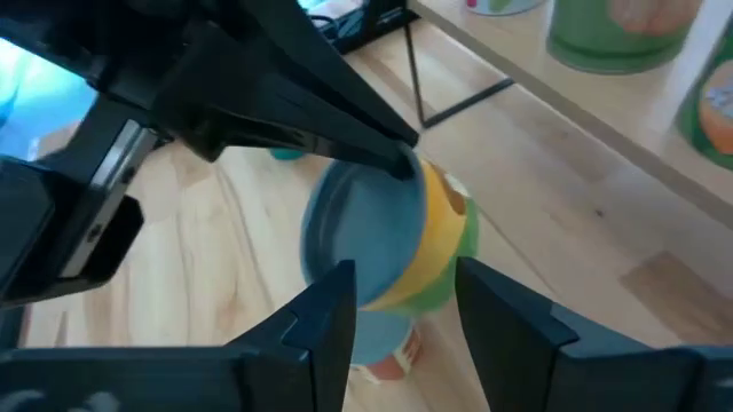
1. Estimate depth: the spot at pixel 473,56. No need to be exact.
approximately 47 cm
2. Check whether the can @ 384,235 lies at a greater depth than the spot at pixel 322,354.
yes
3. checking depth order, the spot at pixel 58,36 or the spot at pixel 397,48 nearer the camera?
the spot at pixel 58,36
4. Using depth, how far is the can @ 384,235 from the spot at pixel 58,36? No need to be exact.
approximately 12 cm
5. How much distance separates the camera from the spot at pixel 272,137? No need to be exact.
approximately 14 cm
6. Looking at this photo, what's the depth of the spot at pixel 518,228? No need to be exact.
approximately 32 cm
